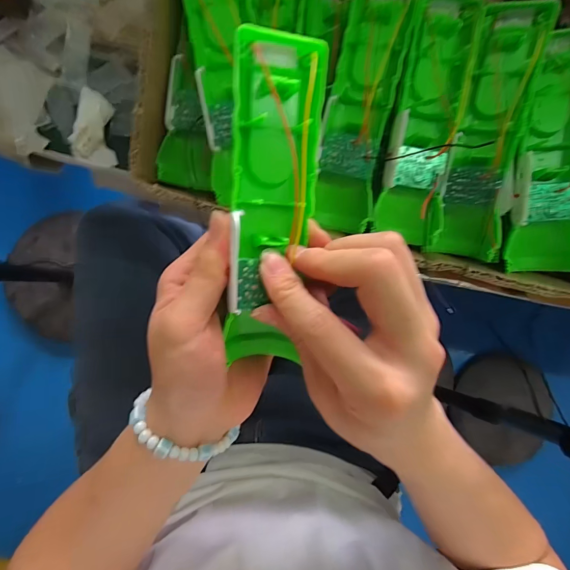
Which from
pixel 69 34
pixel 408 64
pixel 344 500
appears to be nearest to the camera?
pixel 408 64

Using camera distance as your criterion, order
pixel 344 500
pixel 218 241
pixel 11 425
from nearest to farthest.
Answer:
pixel 218 241
pixel 344 500
pixel 11 425

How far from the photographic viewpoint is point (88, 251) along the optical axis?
60.8cm

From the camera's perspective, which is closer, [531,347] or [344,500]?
[344,500]

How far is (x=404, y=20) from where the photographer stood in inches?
9.03

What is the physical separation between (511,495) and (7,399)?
1.32 metres

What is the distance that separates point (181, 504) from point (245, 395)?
7.77 inches

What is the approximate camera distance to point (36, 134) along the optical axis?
0.885 feet

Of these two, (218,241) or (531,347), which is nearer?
(218,241)

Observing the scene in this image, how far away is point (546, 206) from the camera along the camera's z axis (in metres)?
0.25

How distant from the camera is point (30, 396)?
1.09m

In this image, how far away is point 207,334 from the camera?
0.547 feet

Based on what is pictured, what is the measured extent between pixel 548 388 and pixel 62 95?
4.500ft

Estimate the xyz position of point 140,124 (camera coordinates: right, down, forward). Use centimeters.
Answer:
(-9.3, -10.2, 22.3)

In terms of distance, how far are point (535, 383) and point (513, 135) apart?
1.17 m

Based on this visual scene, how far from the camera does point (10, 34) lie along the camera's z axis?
0.26 m

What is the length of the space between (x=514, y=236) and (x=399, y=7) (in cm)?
17.4

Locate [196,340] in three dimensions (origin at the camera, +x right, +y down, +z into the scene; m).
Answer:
(-0.042, 0.027, 0.162)

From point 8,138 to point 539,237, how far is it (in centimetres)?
41.3

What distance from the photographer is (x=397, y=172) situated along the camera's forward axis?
24.4cm

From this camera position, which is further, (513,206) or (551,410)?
(551,410)

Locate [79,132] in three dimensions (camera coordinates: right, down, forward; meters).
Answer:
(-0.157, -0.116, 0.265)

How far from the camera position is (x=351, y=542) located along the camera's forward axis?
0.29 meters
